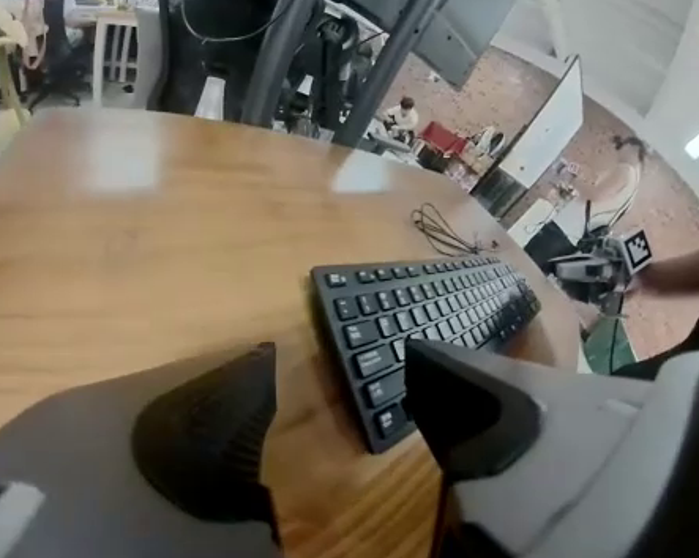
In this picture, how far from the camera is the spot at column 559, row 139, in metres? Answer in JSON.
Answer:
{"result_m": 1.281}
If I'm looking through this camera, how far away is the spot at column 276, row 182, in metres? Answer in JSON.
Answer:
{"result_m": 0.258}
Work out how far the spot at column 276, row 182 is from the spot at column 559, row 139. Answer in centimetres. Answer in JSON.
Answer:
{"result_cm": 218.7}
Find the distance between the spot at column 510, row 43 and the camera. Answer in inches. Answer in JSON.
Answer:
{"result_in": 78.7}
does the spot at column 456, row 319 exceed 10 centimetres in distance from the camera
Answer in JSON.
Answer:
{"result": true}
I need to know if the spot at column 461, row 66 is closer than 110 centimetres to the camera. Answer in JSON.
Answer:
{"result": true}
